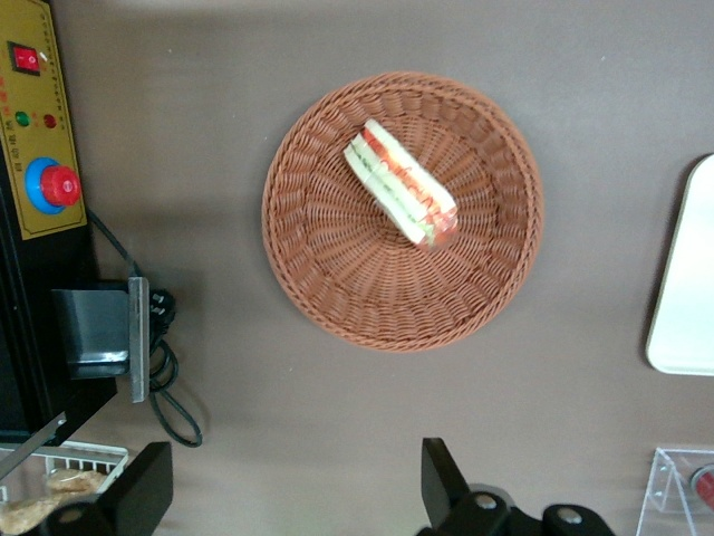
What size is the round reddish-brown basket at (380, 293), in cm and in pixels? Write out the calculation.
Real span ≈ 28.9 cm
Edge pixels: (262, 212), (541, 212)
Span in the image = 541 − 262 = 279 px
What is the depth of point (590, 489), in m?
0.60
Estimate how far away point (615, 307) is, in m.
0.53
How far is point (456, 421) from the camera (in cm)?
58.0
